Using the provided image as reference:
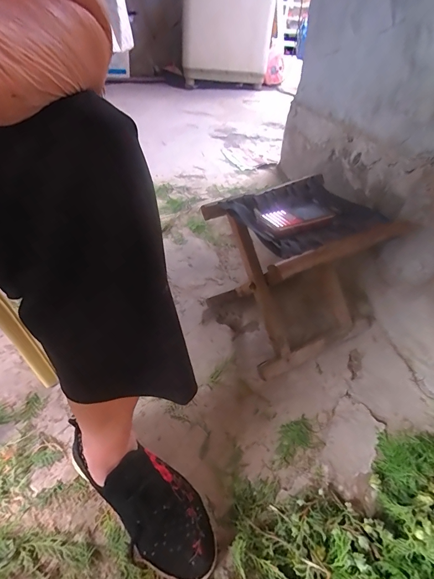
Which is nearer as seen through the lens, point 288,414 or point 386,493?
point 386,493

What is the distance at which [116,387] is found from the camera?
312 mm

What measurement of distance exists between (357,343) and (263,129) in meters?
1.709

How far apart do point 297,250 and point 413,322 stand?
0.355 metres

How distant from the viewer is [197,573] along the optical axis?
0.368 meters

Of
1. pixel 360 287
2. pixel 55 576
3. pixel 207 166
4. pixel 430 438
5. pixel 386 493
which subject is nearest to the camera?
pixel 55 576

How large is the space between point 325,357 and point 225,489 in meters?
0.299

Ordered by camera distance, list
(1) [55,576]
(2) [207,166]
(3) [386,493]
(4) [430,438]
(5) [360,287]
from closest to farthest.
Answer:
(1) [55,576] < (3) [386,493] < (4) [430,438] < (5) [360,287] < (2) [207,166]

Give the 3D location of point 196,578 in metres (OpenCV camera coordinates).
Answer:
(-0.023, 0.324, 0.368)

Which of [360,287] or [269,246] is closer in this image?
[269,246]

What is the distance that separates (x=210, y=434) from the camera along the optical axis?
1.687ft

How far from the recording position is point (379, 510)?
0.439 meters

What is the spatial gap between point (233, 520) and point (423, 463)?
0.277m

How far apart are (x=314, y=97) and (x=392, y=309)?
0.771 metres

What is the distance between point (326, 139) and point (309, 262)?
72.6 centimetres

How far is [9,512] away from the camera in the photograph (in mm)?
428

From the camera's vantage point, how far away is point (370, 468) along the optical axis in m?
0.479

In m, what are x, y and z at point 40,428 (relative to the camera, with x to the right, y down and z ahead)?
(-0.271, 0.213, 0.503)

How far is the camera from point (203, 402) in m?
0.556

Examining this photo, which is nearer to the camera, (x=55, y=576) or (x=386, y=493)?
(x=55, y=576)

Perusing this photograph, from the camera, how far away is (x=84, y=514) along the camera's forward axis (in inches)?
17.08

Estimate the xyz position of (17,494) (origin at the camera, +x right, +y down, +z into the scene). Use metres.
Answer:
(-0.267, 0.275, 0.440)

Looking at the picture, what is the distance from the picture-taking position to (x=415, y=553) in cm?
37.9
